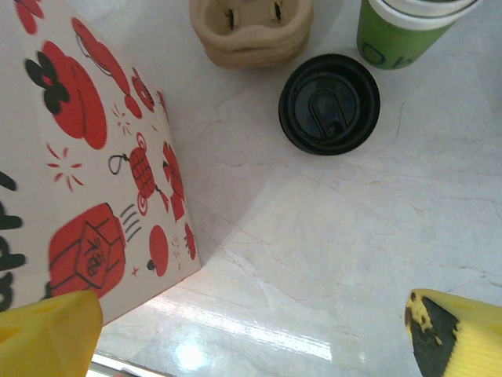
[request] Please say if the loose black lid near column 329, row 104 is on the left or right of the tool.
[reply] From what I can see, right.
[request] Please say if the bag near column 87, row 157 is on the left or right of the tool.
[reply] From what I can see, left.
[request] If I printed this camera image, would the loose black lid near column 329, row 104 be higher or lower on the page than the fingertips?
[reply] The loose black lid near column 329, row 104 is higher in the camera image.
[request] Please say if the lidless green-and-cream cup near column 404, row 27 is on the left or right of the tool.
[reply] From what I can see, right.
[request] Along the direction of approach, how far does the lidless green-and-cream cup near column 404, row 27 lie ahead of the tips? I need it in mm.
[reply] About 183 millimetres.
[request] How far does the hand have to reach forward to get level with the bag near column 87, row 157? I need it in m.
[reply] 0.08 metres along the approach axis.
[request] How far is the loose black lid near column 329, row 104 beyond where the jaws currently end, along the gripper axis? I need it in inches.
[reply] 9 inches from the fingertips.
